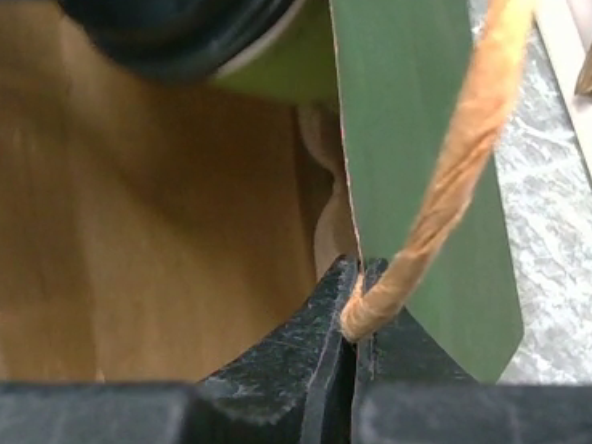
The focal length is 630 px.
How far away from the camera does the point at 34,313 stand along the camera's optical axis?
217 millimetres

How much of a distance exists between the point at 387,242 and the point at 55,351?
12.9 cm

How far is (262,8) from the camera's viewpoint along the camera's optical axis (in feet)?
0.511

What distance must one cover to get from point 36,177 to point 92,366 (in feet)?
0.224

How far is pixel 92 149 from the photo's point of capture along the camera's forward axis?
253mm

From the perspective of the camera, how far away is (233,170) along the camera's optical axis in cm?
32.8

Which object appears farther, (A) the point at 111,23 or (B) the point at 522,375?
(B) the point at 522,375

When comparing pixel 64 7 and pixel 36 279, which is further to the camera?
pixel 36 279

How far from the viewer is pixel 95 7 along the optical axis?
0.173 m

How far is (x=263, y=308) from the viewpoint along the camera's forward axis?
334 mm

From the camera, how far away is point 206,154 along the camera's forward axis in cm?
31.2

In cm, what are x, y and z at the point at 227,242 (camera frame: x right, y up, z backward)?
(-3.3, -1.0, -31.9)

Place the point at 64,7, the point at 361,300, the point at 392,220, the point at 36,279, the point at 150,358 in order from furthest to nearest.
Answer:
the point at 150,358 → the point at 36,279 → the point at 64,7 → the point at 392,220 → the point at 361,300

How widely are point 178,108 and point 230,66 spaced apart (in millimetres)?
136

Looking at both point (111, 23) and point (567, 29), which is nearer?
point (111, 23)

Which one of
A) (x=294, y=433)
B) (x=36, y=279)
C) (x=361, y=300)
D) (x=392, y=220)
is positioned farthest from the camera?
(x=36, y=279)

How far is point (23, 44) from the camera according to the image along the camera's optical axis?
22.1 cm

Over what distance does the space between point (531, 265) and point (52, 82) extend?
13.41 inches

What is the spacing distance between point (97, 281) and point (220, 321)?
72 millimetres

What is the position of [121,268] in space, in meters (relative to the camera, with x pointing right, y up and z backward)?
(-0.067, -0.018, -0.257)

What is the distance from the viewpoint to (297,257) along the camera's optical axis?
367 mm

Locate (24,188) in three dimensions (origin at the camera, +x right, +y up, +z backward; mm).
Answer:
(-88, 11, -220)

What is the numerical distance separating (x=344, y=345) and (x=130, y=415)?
0.061 metres
